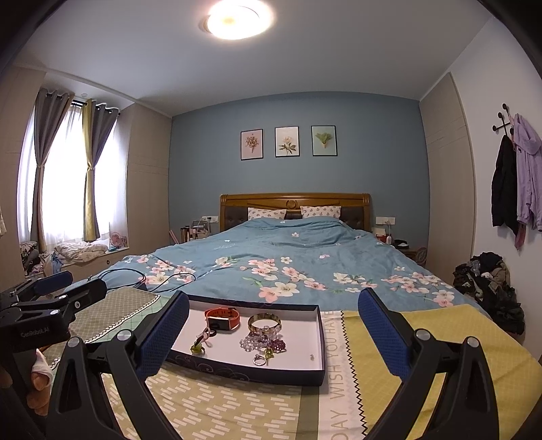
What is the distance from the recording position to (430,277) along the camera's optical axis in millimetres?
739

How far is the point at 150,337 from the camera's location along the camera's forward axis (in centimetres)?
6.6

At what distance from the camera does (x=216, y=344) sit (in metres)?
0.30

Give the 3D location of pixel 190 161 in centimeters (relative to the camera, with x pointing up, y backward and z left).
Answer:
(104.4, -267.9, 116.7)

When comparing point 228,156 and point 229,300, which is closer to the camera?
point 229,300

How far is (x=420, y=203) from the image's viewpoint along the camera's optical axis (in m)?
2.06

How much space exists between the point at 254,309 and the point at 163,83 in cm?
259.1

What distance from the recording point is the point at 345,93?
2.09 m

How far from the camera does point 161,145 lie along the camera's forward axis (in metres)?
2.52

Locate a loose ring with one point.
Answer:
(260, 360)

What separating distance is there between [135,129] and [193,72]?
1059mm

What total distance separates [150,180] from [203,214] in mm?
903

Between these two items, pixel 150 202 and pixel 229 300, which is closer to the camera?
pixel 229 300

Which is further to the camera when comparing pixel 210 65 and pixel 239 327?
pixel 210 65

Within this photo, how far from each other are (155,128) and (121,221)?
4.578ft

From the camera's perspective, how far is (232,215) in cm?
250.5

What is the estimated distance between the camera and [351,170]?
2.23 meters

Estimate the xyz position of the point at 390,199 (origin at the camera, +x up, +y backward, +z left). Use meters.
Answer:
(0.411, -2.160, -1.405)
